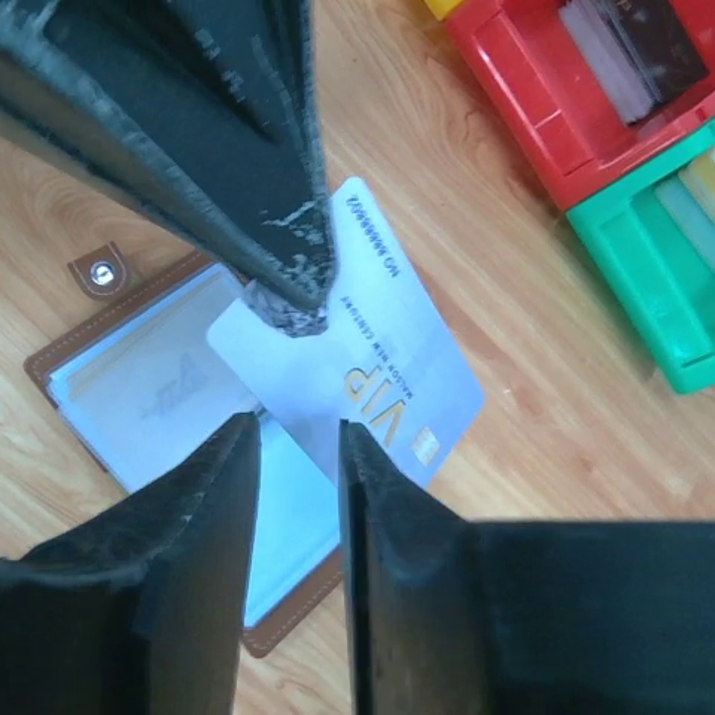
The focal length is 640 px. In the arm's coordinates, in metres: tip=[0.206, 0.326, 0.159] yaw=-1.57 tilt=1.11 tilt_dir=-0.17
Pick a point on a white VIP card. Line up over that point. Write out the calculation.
White VIP card: pixel (377, 373)
Where the gripper would land: (295, 431)
Offset right in the picture ≈ 0.023 m
Offset up in the picture ≈ 0.016 m
Picture right, in the arm's axes = (cos(yaw), sin(yaw)) = (cos(-1.57), sin(-1.57)) = (0.001, -1.000)
Picture up, in the arm's axes = (-sin(yaw), cos(yaw)) = (1.000, 0.001)
Move = offset right × picture right + offset up × picture up = 0.023 × (0.001, -1.000) + 0.016 × (1.000, 0.001) = (0.016, -0.023) m
New position = tip + move = (0.206, 0.326) + (0.016, -0.023) = (0.222, 0.303) m
Length of the move = √(0.016² + (-0.023)²) = 0.028 m
Lined up before moving (within 0.02 m)? 0.028 ≥ 0.02, so no
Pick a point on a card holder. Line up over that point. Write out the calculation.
Card holder: pixel (140, 294)
Where the gripper would land: (295, 431)
Offset right in the picture ≈ -0.032 m
Offset up in the picture ≈ 0.072 m
Picture right, in the arm's axes = (cos(yaw), sin(yaw)) = (cos(-1.57), sin(-1.57)) = (0.001, -1.000)
Picture up, in the arm's axes = (-sin(yaw), cos(yaw)) = (1.000, 0.001)
Move = offset right × picture right + offset up × picture up = -0.032 × (0.001, -1.000) + 0.072 × (1.000, 0.001) = (0.072, 0.032) m
New position = tip + move = (0.206, 0.326) + (0.072, 0.032) = (0.278, 0.358) m
Length of the move = √(0.072² + 0.032²) = 0.079 m
Lined up before moving (within 0.02 m)? 0.079 ≥ 0.02, so no
